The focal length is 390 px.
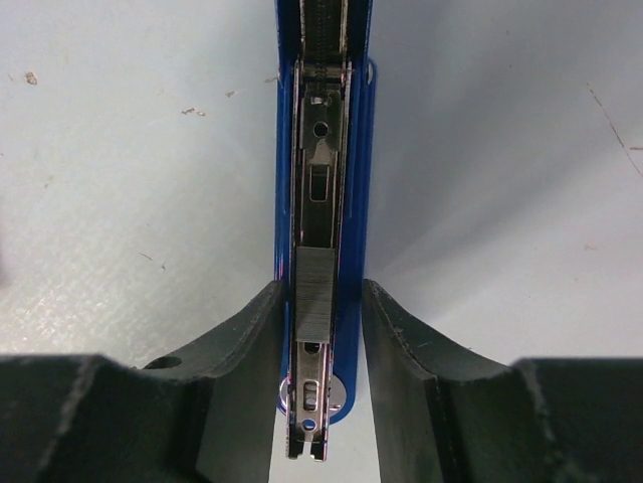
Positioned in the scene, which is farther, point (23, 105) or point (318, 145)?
point (23, 105)

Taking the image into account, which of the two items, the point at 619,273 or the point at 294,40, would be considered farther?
the point at 619,273

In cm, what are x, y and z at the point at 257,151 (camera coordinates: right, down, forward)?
(-2.5, -3.4, 14.4)

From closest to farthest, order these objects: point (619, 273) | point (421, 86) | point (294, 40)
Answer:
point (294, 40) < point (421, 86) < point (619, 273)

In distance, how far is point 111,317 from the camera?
6.78 inches

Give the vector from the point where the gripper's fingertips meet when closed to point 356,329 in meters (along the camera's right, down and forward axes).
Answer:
(0.013, 0.016, 0.002)

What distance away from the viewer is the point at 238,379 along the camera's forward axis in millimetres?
69

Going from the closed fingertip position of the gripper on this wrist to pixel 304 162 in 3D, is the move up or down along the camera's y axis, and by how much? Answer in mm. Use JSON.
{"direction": "up", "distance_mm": 42}

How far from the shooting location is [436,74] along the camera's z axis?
132mm

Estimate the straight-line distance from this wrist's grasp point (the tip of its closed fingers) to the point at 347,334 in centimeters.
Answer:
2.0

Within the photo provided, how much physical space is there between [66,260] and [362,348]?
13.1cm

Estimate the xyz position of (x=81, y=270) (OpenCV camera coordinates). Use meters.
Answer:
(-0.103, 0.011, 0.164)

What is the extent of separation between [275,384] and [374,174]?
0.080 m

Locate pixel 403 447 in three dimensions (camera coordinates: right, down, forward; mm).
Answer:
(14, 37, 71)

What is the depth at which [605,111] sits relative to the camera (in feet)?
0.437

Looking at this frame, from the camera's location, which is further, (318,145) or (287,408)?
(287,408)

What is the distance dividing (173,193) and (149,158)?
0.015 meters

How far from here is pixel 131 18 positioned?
0.130m

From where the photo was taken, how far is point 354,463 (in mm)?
198

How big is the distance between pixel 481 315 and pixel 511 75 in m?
0.092

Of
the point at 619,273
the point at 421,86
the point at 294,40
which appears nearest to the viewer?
the point at 294,40

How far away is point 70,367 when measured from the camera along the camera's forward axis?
0.034 m

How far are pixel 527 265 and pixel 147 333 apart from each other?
6.46 inches

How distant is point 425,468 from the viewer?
66mm

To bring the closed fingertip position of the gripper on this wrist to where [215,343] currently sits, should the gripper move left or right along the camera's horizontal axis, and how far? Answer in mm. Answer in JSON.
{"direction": "left", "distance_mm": 23}

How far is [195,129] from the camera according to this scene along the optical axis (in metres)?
0.142

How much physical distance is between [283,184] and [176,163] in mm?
45
